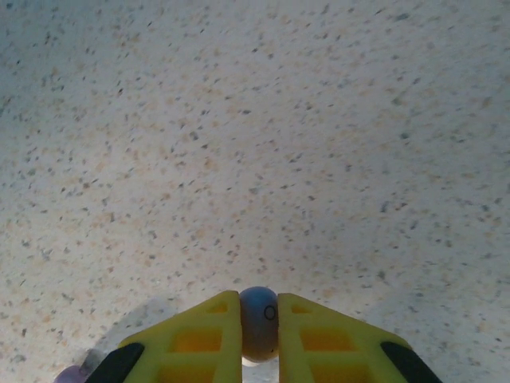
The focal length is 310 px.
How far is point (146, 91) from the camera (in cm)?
15.6
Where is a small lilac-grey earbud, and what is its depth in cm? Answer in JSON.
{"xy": [258, 319], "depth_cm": 8.6}
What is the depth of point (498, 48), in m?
0.153
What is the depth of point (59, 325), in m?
0.148
